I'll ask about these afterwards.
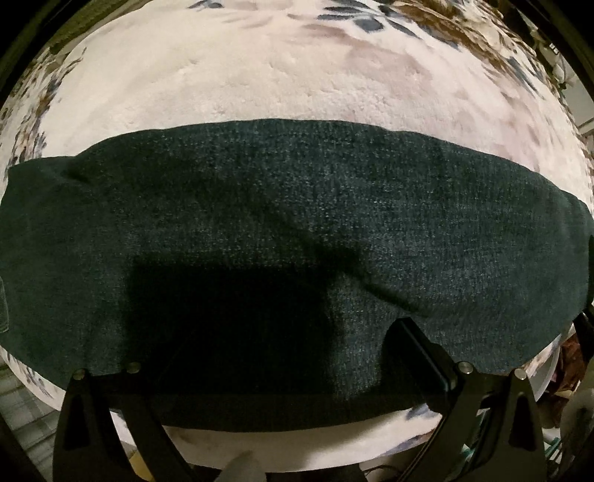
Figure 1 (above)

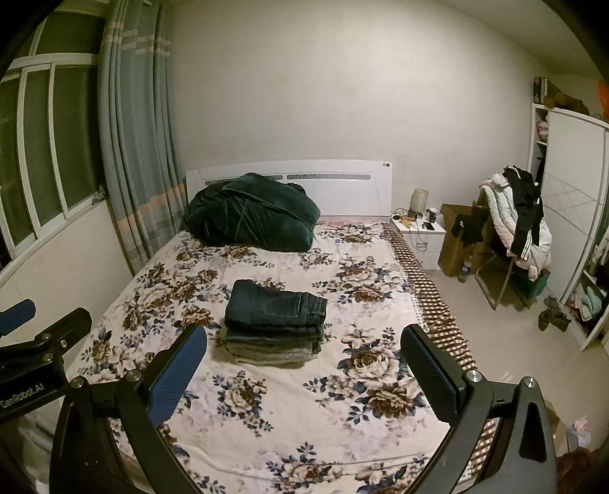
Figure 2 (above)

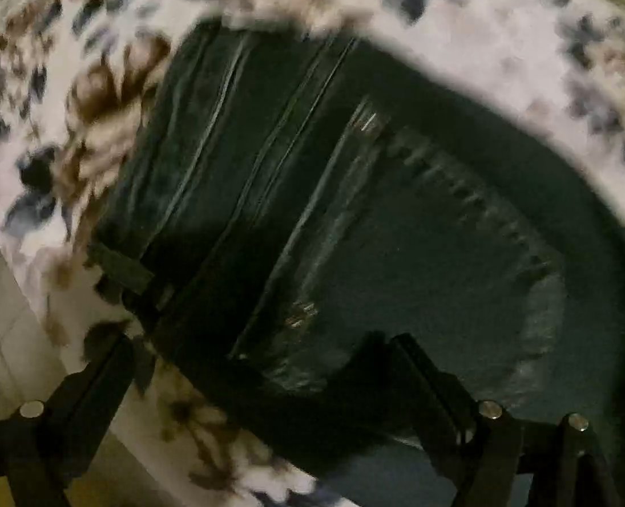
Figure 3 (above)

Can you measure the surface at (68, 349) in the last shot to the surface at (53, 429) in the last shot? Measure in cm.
Looks like 15.2 cm.

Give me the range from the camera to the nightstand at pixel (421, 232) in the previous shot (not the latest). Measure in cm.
189.4 cm.

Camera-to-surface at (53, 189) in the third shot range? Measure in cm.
That's 18.2 cm.

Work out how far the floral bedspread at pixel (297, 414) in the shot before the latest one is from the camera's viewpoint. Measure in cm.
Depth: 68.0 cm.

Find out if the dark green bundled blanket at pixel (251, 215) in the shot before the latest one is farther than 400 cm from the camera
Nope.

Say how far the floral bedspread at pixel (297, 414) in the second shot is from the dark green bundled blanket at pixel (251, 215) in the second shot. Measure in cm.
About 145.0 cm apart.

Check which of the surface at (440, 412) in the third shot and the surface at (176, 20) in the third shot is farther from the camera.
The surface at (176, 20) in the third shot is the more distant one.

